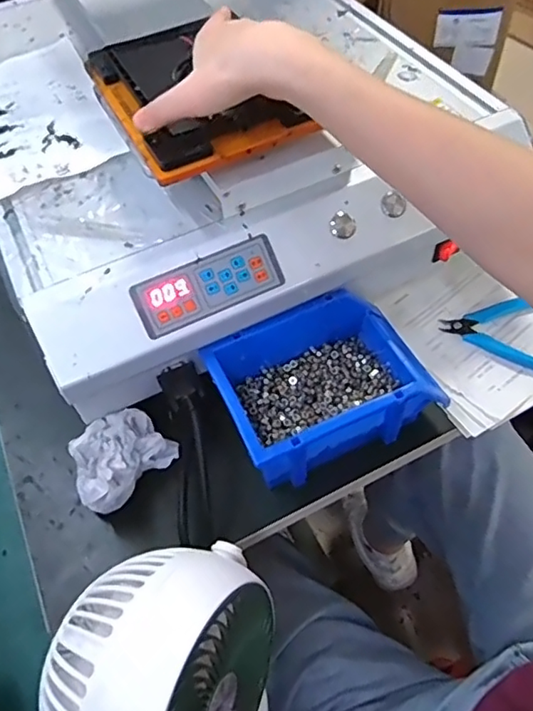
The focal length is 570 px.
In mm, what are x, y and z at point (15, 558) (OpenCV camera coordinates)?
(-229, 186, 516)

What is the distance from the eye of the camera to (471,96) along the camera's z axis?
536mm

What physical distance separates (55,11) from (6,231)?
0.41m

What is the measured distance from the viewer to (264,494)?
471 mm

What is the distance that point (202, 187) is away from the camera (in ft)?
1.57

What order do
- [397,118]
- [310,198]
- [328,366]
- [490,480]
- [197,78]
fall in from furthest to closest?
[490,480] > [328,366] > [310,198] > [197,78] > [397,118]

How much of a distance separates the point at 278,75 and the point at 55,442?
369 mm

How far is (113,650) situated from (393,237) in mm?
361

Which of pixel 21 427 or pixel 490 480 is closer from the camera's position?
pixel 21 427

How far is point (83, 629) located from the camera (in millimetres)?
303

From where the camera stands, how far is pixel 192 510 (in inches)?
17.87

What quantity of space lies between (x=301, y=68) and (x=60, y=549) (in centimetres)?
40.4

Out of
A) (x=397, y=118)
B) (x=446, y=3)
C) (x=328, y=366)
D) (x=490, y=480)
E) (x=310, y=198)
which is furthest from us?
(x=446, y=3)

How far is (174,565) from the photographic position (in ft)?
1.08

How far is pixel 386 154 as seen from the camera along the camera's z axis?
1.136ft

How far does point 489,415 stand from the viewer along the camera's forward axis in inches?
19.67

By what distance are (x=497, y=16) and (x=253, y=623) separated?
1.09 metres

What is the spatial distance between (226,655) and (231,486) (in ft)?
0.45

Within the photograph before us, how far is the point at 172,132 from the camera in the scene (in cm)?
42.1

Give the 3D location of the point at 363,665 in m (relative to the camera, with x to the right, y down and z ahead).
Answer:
(0.105, 0.336, 0.611)

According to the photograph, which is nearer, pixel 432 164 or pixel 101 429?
pixel 432 164

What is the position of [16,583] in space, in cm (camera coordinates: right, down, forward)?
(-22.2, 20.3, 50.3)

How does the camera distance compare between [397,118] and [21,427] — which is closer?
[397,118]
